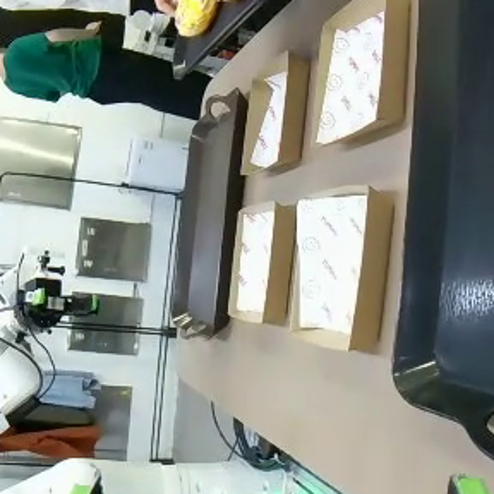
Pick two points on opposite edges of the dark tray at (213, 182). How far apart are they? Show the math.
Real size ≈ 38.9 cm
Edge pixels: (195, 333), (224, 96)
Size in the image = √((224 - 195)² + (333 - 96)²) = 239 px
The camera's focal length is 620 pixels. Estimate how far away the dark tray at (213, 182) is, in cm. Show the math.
Depth = focal length × real size / size in the image = 620 × 38.9 / 239 = 100.9 cm
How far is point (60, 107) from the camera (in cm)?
378.5
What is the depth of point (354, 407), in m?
0.55
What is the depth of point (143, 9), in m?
2.15
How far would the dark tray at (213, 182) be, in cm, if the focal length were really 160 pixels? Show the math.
Depth = focal length × real size / size in the image = 160 × 38.9 / 239 = 26.0 cm
